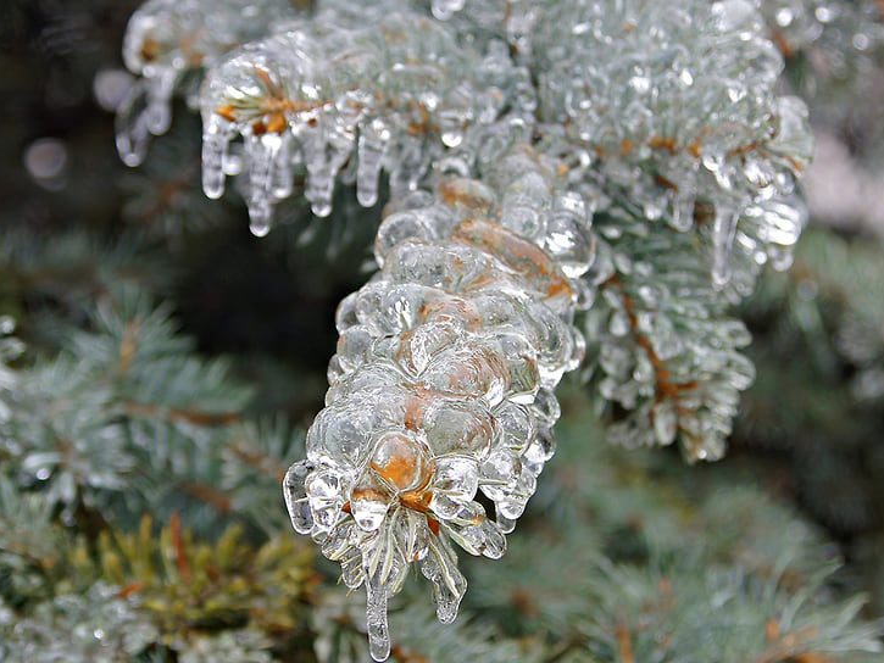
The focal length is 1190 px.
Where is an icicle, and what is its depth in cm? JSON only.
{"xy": [261, 179], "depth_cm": 28.3}
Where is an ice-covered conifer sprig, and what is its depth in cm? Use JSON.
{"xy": [346, 105], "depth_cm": 27.7}
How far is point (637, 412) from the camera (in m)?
0.311
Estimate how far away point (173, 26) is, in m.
0.327
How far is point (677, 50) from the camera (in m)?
0.283
